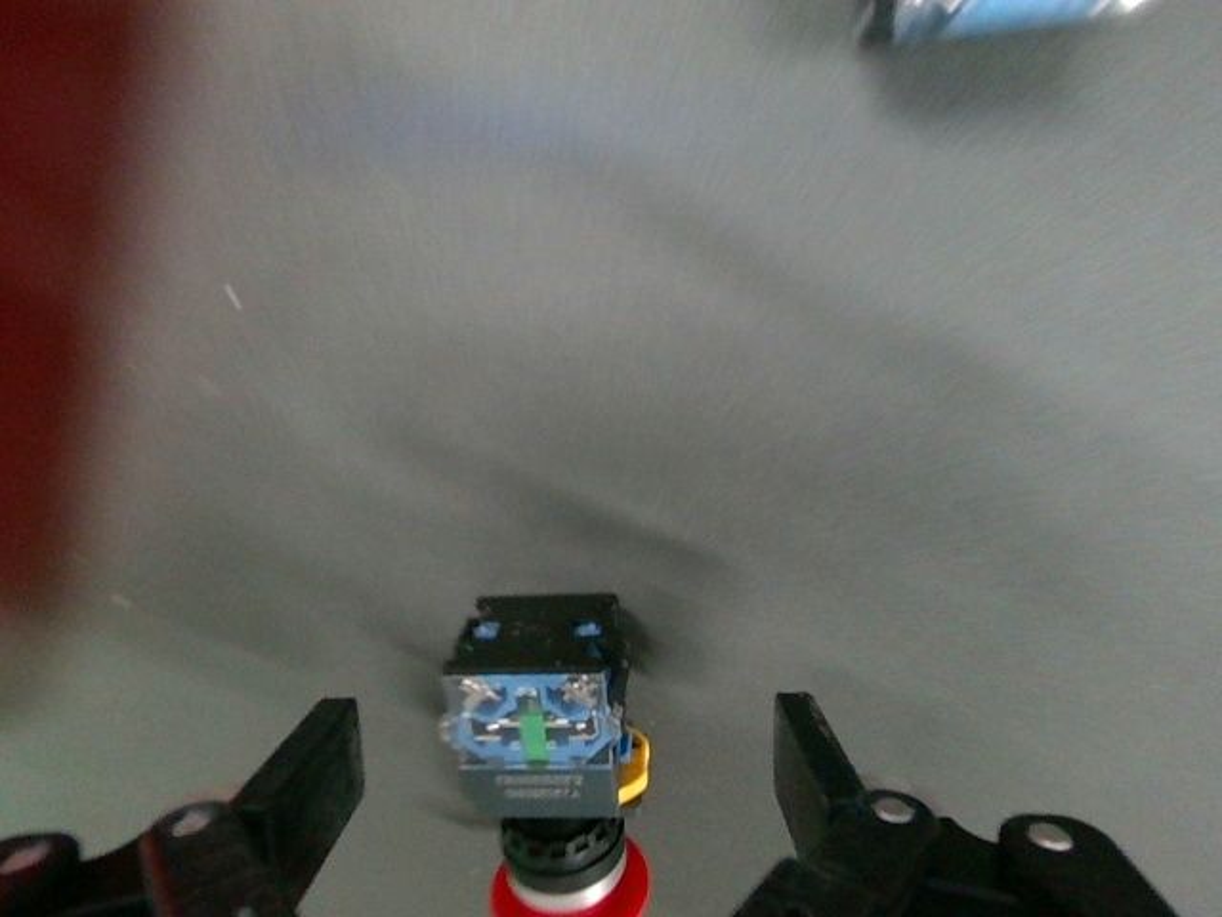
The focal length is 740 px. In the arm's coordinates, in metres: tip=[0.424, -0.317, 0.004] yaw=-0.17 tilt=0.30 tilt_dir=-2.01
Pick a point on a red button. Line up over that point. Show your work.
Red button: pixel (545, 738)
Spot straight below the gripper: (570, 746)
Offset right in the picture ≈ -0.001 m
Offset up in the picture ≈ 0.020 m
Picture right, in the arm's axes = (cos(yaw), sin(yaw)) = (cos(-0.17), sin(-0.17)) = (0.986, -0.169)
Picture up, in the arm's axes = (-sin(yaw), cos(yaw)) = (0.169, 0.986)
Move = offset right × picture right + offset up × picture up = -0.001 × (0.986, -0.169) + 0.020 × (0.169, 0.986) = (0.002, 0.020) m
New position = tip + move = (0.424, -0.317) + (0.002, 0.020) = (0.426, -0.297) m
Length of the move = √(0.002² + 0.020²) = 0.02010 m
Lined up already (within 0.02 m)? 0.02010 ≥ 0.02, so no
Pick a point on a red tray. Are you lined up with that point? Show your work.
Red tray: pixel (58, 287)
Spot straight below the gripper: (570, 746)
Offset right in the picture ≈ -0.101 m
Offset up in the picture ≈ 0.100 m
Picture right, in the arm's axes = (cos(yaw), sin(yaw)) = (cos(-0.17), sin(-0.17)) = (0.986, -0.169)
Picture up, in the arm's axes = (-sin(yaw), cos(yaw)) = (0.169, 0.986)
Move = offset right × picture right + offset up × picture up = -0.101 × (0.986, -0.169) + 0.100 × (0.169, 0.986) = (-0.083, 0.116) m
New position = tip + move = (0.424, -0.317) + (-0.083, 0.116) = (0.341, -0.201) m
Length of the move = √((-0.083)² + 0.116²) = 0.143 m
Lined up (within 0.02 m)? 0.143 ≥ 0.02, so no
